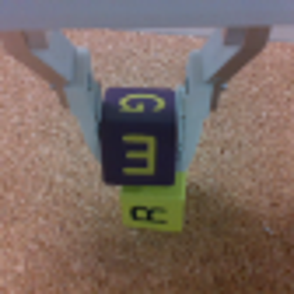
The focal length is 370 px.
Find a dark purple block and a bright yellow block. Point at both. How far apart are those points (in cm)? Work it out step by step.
Dark purple block: pixel (138, 127), depth: about 18.3 cm
Bright yellow block: pixel (155, 208), depth: about 19.7 cm
Offset across the image: about 4.3 cm
Depth offset = 19.7 - 18.3 = 1.4 cm
Distance = sqrt(offset across the image^2 + depth offset^2) = sqrt(4.3^2 + 1.4^2) = 4.5 cm
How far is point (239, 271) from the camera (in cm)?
19.3
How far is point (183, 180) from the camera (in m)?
0.199
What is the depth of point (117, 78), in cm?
31.0
